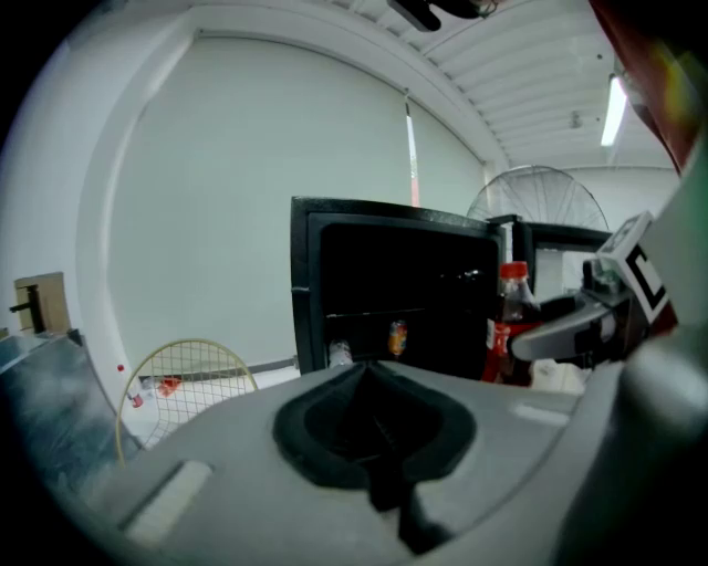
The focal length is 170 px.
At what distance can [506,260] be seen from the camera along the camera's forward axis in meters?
0.262

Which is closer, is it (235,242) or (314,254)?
(314,254)

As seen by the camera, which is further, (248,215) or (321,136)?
(321,136)

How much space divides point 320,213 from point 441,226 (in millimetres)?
168

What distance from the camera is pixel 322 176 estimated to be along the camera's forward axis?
75.9 centimetres

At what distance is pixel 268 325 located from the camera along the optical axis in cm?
71.2

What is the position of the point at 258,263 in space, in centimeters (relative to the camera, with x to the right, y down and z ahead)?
(-45.2, -6.8, 66.5)

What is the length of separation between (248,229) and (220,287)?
0.916 feet

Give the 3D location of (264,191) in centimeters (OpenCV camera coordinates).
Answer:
(-42.9, -39.1, 63.6)

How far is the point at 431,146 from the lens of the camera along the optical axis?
1.179 m

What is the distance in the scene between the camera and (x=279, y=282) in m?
0.721

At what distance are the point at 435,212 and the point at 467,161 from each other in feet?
7.191

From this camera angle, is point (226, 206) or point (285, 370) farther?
point (285, 370)

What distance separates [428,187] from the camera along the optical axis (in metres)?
1.167

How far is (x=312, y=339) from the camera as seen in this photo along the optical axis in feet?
0.632

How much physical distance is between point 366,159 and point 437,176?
28.84 inches

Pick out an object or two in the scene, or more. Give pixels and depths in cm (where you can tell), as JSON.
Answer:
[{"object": "bottle", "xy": [509, 321], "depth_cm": 13.3}, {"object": "fridge", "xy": [387, 286]}]

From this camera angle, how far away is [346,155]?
807 millimetres
